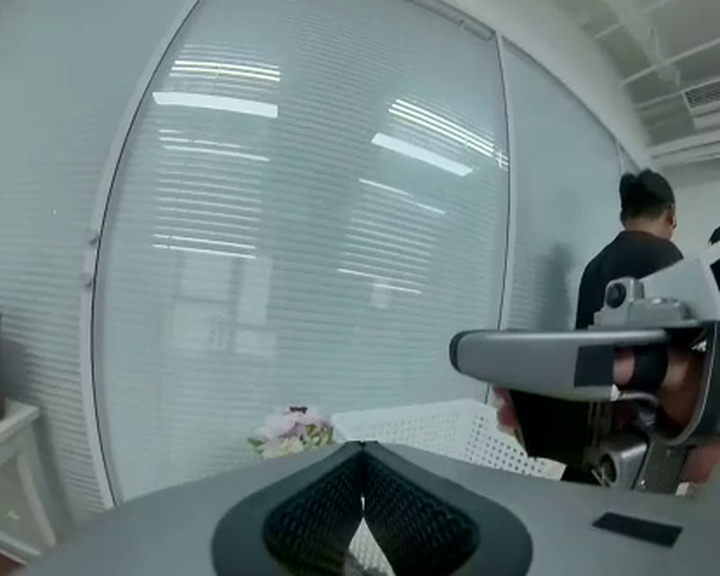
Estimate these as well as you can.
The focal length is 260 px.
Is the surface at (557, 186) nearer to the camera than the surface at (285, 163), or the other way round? surface at (285, 163)
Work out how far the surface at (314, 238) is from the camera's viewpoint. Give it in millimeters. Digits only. 614
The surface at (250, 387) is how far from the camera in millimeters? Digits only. 560
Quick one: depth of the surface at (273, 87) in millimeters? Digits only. 580
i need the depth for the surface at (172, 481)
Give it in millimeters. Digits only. 482
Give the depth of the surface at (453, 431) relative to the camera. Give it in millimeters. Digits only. 526
